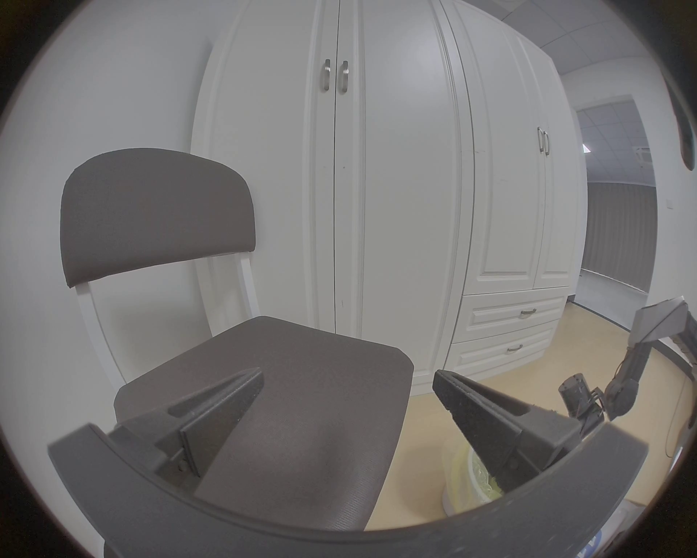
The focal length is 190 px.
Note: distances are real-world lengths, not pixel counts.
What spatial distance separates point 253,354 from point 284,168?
409 mm

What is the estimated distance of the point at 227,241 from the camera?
34.3cm

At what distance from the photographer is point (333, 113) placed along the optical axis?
368mm

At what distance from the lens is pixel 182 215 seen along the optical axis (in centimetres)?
25.1

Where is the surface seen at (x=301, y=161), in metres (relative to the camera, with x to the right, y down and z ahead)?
(-0.111, -0.283, 0.399)

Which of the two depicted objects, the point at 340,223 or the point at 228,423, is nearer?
the point at 228,423

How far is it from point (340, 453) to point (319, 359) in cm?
15.3

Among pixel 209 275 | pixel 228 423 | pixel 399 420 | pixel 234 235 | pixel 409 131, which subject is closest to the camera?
pixel 228 423

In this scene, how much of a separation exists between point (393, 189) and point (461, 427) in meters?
0.479

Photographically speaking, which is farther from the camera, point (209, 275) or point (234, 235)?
point (209, 275)

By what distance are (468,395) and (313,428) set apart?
180mm

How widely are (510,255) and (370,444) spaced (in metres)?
0.697

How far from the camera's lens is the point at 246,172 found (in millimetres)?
391

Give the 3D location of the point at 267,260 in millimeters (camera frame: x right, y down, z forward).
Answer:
(-206, -50, 459)

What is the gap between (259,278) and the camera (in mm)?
470

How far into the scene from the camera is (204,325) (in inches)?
23.18

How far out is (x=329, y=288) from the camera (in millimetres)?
496

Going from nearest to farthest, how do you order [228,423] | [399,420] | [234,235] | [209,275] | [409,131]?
[228,423] → [399,420] → [234,235] → [409,131] → [209,275]

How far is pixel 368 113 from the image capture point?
374 millimetres

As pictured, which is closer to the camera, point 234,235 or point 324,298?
point 234,235

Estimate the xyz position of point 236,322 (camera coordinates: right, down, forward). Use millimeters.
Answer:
(-328, 125, 499)

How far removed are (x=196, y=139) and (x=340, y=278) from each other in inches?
21.96

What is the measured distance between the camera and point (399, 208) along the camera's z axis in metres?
0.452
